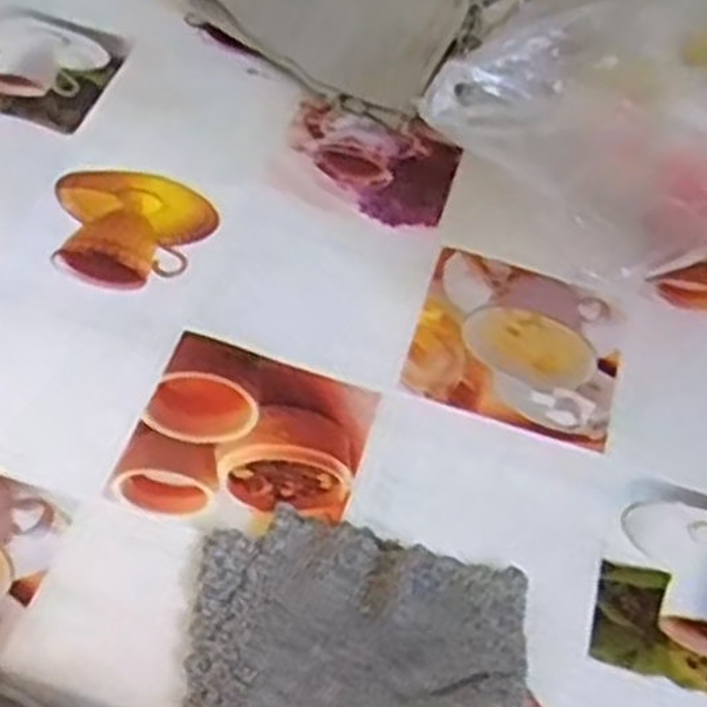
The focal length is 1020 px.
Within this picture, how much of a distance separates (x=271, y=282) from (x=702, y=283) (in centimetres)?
22.5

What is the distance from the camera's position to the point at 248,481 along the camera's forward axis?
1.428ft

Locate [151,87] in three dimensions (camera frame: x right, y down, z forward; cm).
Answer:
(-11.9, -15.6, 59.6)

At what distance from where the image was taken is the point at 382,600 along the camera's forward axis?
15.42 inches

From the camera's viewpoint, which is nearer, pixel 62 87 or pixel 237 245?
pixel 237 245

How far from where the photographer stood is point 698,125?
457 mm

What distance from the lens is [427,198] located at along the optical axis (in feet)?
1.844

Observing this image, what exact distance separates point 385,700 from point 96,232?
280 mm

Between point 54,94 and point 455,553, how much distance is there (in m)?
0.350

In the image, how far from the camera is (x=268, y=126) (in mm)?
584

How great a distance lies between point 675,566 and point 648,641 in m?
0.039

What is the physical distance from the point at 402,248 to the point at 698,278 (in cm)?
15.5

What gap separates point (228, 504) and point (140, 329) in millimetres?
106

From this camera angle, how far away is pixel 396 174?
0.573 m

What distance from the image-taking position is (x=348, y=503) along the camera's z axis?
43.5cm

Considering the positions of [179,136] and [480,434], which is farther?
[179,136]

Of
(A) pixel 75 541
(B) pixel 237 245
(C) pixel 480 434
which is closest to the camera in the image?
(A) pixel 75 541

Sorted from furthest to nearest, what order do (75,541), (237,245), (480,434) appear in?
1. (237,245)
2. (480,434)
3. (75,541)

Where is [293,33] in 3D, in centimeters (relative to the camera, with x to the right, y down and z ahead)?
(-3.6, -19.0, 61.2)

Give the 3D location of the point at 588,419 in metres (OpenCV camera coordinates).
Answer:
(0.110, 0.031, 0.486)

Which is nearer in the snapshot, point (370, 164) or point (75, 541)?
point (75, 541)

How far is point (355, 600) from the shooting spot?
390 mm

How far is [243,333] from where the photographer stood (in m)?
0.490
